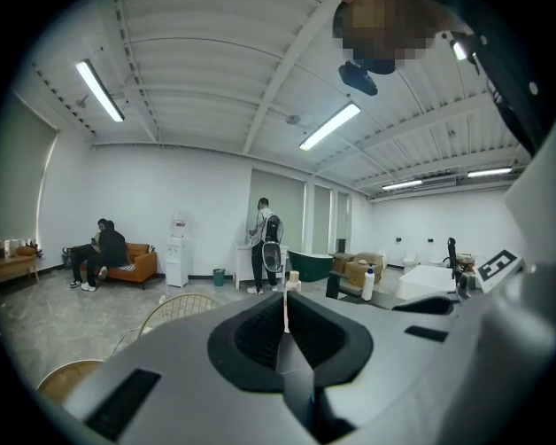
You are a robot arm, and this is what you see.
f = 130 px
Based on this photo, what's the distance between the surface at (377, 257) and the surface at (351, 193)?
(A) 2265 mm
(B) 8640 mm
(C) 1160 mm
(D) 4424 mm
A
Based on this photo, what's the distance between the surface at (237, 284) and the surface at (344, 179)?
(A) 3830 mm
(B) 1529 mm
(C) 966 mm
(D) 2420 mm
A
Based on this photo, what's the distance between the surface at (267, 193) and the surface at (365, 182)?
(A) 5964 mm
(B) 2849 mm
B
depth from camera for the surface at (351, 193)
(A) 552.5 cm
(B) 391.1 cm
B
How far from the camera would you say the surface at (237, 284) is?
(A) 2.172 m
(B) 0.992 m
A
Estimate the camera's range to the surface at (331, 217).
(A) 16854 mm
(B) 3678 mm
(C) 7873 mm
B
